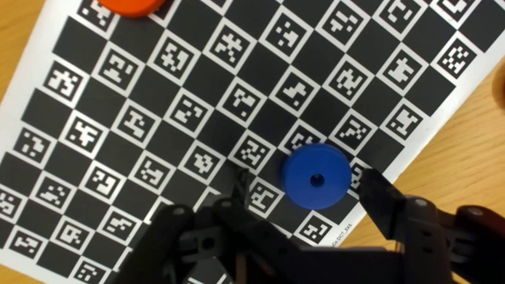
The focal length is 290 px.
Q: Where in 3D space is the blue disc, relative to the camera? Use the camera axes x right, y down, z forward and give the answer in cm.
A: (3.3, 1.3, 15.3)
